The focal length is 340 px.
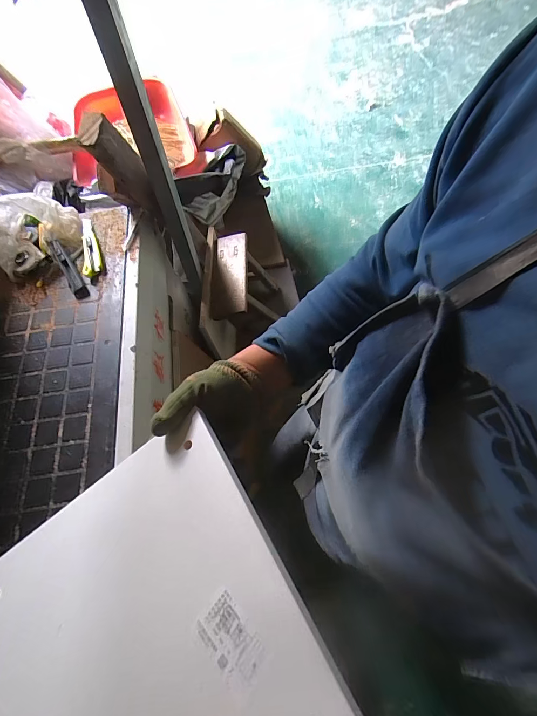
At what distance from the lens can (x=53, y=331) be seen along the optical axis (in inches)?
27.73

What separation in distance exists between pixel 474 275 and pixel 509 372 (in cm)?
5.7

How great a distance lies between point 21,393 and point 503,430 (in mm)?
761

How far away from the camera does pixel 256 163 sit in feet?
5.097

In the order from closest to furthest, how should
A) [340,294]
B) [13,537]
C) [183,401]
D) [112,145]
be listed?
[183,401]
[340,294]
[13,537]
[112,145]

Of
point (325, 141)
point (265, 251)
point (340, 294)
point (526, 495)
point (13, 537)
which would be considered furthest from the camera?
point (325, 141)

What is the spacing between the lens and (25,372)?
0.663m

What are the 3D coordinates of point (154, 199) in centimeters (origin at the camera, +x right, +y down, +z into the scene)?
(-29.3, -40.6, 83.1)

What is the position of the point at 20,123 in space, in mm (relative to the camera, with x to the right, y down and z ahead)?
(-869, -825, 1116)

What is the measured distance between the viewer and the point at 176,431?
354 mm

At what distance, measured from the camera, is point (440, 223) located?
221 millimetres

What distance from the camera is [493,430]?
0.630 ft

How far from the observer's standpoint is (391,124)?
7.577 ft

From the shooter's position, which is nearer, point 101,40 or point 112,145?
point 101,40

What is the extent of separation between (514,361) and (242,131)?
1.688 metres

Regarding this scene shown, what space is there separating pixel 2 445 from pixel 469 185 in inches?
30.20

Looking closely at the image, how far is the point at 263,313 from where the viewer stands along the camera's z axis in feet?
3.859

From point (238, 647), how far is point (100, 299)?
67.7 centimetres

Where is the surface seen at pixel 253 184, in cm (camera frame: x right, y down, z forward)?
(-7.5, -87.7, 164.7)

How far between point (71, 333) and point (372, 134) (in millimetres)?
2477

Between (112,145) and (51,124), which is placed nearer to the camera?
(112,145)

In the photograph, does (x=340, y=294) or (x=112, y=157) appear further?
(x=112, y=157)

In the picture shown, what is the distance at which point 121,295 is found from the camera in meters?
0.731
